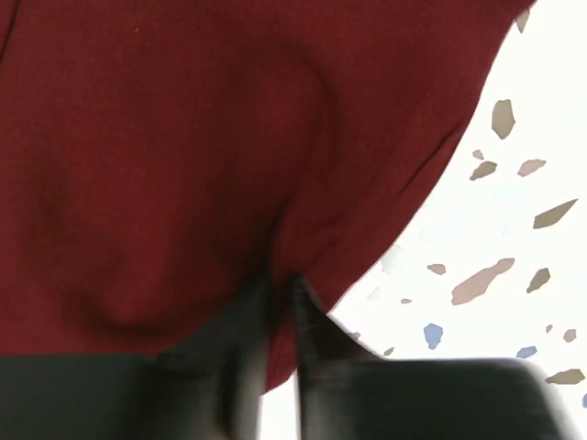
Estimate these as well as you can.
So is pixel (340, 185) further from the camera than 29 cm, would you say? no
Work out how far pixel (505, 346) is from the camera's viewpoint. ~16.9 cm
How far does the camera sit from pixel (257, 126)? ~12.0 cm
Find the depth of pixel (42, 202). ~12.7 cm
